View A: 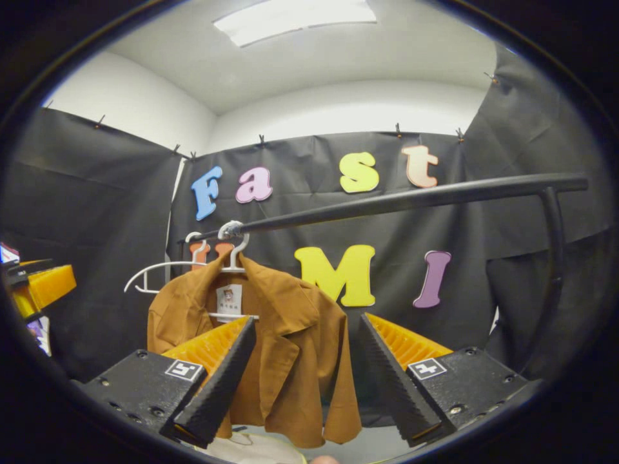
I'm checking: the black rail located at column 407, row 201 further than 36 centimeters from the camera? no
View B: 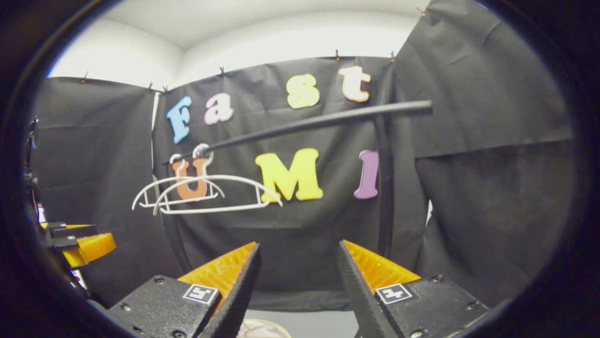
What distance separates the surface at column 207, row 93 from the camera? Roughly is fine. roughly 103 centimeters
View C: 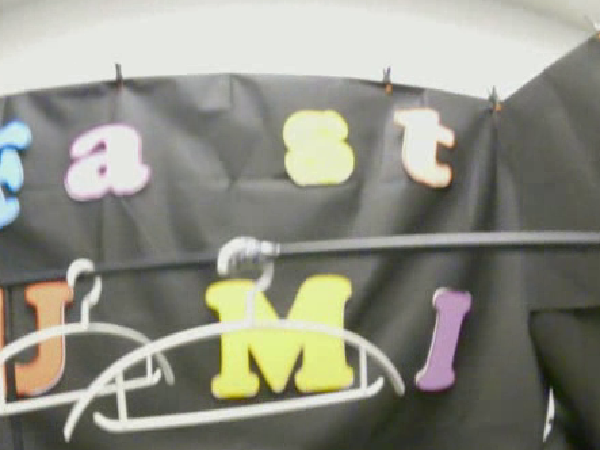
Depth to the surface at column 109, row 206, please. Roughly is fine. roughly 87 centimeters
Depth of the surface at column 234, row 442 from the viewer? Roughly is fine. roughly 78 centimeters
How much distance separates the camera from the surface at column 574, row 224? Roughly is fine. roughly 82 centimeters
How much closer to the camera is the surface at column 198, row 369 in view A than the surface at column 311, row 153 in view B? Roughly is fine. 93 centimeters
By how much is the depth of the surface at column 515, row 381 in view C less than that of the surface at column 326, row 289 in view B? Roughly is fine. 13 centimeters
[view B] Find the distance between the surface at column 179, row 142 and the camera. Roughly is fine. roughly 100 centimeters
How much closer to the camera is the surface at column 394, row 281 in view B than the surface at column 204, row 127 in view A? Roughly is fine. 161 centimeters
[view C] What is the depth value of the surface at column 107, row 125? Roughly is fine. roughly 93 centimeters
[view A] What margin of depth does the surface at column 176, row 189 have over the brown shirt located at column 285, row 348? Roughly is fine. roughly 77 centimeters
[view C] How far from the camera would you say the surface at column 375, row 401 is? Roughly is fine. roughly 85 centimeters
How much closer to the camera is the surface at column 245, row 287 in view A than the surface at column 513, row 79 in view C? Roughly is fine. 67 centimeters
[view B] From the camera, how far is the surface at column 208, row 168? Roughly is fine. roughly 100 centimeters
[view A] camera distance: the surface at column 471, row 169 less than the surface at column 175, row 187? yes
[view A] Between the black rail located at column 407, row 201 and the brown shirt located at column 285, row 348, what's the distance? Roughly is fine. roughly 30 centimeters
